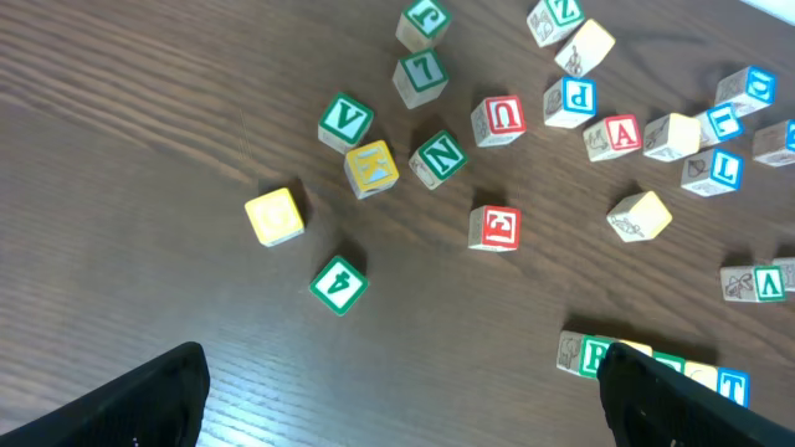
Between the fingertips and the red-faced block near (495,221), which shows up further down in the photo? the fingertips
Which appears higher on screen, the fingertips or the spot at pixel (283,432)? the fingertips
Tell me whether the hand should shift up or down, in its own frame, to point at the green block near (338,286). down
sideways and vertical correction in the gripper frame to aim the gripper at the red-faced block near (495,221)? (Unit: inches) right 2.8 inches / down 2.3 inches
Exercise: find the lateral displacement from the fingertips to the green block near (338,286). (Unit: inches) left 1.6 inches
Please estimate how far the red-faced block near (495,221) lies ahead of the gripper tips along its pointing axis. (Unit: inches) 7.8 inches
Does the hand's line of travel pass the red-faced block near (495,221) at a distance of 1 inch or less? no
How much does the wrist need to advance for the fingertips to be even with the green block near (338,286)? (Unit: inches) 6.1 inches
